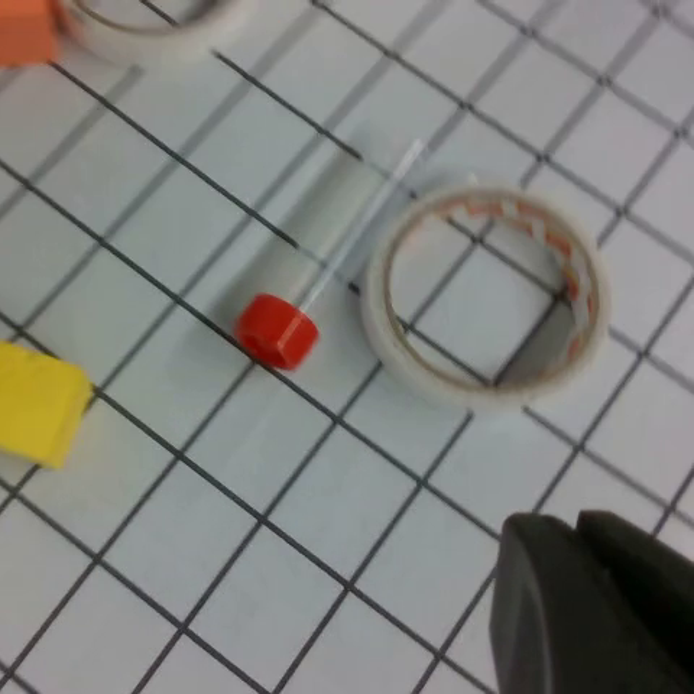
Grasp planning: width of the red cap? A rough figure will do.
3 centimetres
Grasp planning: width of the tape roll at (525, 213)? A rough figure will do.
9 centimetres
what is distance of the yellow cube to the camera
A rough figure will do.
31 centimetres
